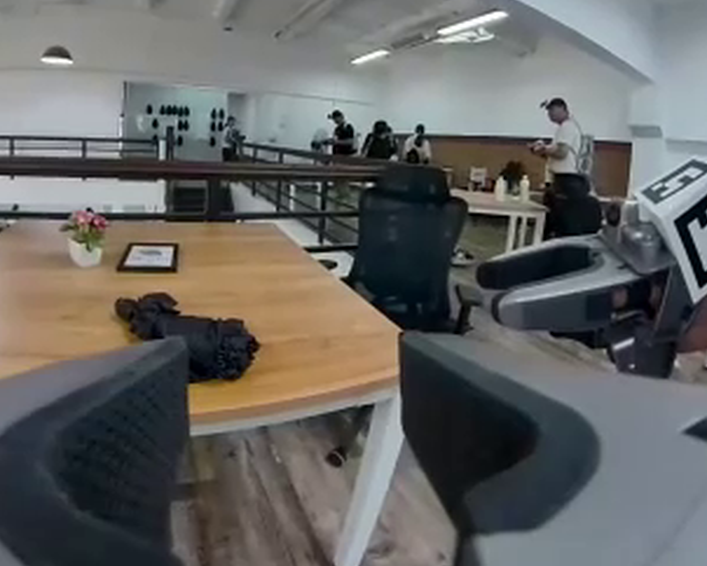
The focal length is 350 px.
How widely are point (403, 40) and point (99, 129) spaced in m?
5.366

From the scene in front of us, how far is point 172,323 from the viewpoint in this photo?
21.12 inches

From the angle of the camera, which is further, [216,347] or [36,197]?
[36,197]

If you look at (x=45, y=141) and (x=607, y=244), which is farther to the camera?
(x=45, y=141)

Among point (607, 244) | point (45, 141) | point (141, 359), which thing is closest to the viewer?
point (141, 359)

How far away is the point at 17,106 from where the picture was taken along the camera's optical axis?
3651 mm

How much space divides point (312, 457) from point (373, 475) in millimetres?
652

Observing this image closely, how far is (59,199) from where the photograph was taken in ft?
14.693

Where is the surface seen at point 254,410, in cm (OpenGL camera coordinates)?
(-13.2, -18.2, -49.3)

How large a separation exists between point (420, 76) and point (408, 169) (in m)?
4.881

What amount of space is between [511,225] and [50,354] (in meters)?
3.433

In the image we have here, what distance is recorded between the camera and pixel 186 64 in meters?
4.560

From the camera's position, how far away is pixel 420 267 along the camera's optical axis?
63.07 inches

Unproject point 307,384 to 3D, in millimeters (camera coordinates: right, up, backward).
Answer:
(-66, -156, -552)

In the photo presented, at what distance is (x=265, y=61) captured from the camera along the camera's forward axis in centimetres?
485.9

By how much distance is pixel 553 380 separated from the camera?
0.069m

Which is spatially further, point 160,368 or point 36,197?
point 36,197

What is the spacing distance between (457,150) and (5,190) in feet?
24.133

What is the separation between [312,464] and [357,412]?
0.874ft

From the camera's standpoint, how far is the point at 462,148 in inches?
204.43

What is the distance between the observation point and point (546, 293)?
0.233m

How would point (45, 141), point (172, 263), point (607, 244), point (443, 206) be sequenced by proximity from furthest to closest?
point (45, 141), point (443, 206), point (172, 263), point (607, 244)

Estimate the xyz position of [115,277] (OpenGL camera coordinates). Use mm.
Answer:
(-558, -16, -744)
